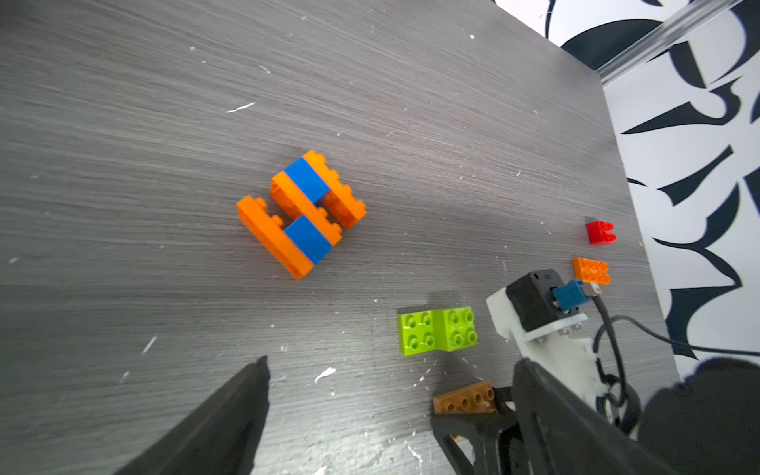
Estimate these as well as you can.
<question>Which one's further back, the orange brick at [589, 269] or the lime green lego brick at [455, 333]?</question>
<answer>The orange brick lies farther out.</answer>
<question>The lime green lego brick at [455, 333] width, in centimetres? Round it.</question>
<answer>Somewhere near 4 cm.</answer>
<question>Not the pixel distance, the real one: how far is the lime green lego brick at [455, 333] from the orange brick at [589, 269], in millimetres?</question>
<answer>approx 280 mm</answer>
